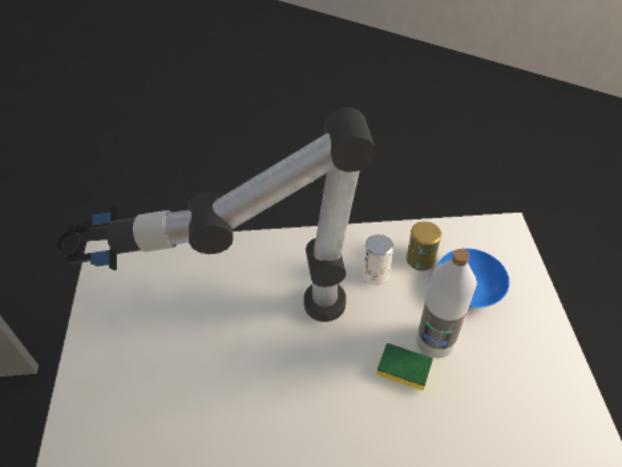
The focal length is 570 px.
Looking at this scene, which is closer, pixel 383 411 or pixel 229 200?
pixel 229 200

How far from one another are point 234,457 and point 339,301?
40.1 cm

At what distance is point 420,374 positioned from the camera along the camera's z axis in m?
1.192

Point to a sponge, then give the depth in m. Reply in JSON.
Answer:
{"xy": [404, 366], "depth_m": 1.205}

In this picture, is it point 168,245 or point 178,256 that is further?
point 178,256

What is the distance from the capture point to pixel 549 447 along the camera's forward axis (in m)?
1.110

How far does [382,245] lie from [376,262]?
42 millimetres

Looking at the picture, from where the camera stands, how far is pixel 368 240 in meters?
1.316

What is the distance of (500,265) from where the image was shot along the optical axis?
4.465ft

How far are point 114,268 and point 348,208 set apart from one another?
0.433 meters

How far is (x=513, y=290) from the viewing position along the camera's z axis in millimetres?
1364

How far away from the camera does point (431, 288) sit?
1.109 m

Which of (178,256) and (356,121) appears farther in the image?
(178,256)

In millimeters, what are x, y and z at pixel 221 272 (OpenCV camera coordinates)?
(-218, 95, 1414)

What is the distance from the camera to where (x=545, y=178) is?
2.732 metres

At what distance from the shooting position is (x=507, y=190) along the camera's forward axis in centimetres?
267.9

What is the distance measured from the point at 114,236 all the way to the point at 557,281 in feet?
6.250

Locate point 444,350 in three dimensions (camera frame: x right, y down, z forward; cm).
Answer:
(29.1, 25.5, 122.2)

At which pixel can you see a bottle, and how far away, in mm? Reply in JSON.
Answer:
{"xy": [445, 305], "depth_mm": 1096}

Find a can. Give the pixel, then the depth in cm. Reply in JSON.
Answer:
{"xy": [423, 245], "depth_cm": 133.2}
